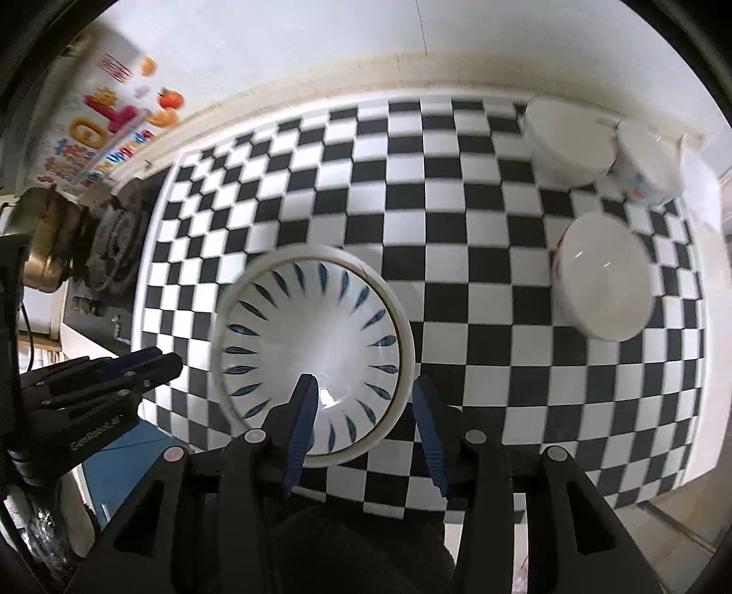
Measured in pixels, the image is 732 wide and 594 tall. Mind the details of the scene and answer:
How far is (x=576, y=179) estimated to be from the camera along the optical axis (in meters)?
0.211

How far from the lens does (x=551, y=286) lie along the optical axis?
237 millimetres

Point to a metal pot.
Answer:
[46,242]

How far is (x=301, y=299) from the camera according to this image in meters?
0.272

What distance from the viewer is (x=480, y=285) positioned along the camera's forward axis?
25.7 cm

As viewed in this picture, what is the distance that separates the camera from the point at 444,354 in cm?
25.7

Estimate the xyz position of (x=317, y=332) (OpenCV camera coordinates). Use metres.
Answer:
(-0.044, 0.024, 0.270)

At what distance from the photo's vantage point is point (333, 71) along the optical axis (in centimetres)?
30.7

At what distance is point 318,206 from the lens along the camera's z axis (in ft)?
1.041

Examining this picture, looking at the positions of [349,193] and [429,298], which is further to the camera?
[349,193]

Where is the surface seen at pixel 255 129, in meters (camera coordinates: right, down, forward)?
(-0.181, -0.299, 0.379)

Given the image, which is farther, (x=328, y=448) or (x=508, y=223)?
(x=508, y=223)

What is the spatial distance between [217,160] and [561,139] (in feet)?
1.637

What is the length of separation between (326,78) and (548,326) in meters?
0.442

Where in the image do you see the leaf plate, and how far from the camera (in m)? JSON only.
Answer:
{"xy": [316, 338], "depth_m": 0.270}

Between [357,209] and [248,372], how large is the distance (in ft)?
0.697

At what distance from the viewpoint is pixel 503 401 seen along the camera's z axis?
234 mm

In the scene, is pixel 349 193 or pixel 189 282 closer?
pixel 349 193

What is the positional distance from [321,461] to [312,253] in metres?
0.189
